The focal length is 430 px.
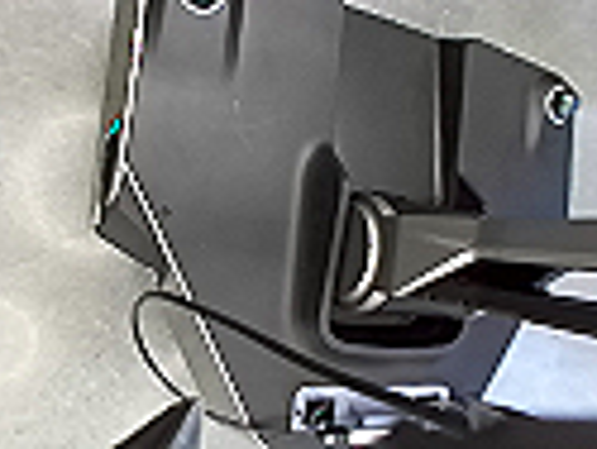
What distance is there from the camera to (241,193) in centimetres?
45.5

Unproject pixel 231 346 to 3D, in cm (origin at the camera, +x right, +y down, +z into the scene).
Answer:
(-7.0, 12.7, 44.5)

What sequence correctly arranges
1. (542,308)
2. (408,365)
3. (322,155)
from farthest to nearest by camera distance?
(408,365)
(322,155)
(542,308)

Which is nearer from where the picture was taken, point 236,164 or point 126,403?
point 236,164

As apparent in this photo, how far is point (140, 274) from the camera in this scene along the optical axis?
0.732 metres

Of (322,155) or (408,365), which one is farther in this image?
(408,365)

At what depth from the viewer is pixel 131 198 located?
41.8 cm

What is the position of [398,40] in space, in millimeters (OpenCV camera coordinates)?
(137, -254, 611)

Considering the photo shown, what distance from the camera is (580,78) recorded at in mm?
1121

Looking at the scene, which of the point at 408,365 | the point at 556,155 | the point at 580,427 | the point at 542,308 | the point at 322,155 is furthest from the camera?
the point at 556,155

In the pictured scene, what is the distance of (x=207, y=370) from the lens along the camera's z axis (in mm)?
484

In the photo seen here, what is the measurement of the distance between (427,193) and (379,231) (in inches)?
8.20

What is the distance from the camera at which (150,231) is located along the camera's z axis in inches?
16.78

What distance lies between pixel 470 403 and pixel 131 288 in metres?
0.545

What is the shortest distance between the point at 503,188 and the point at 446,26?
476 millimetres

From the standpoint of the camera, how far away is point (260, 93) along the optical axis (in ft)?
1.538

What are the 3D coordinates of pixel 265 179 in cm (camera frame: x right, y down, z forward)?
(-3.7, -4.9, 46.6)

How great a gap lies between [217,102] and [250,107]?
0.037 meters

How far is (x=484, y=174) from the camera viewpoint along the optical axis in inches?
24.33

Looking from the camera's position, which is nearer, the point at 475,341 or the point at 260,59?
the point at 260,59

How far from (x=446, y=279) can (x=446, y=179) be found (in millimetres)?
255

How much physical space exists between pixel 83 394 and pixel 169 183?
0.501 m

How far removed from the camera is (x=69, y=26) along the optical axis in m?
0.628
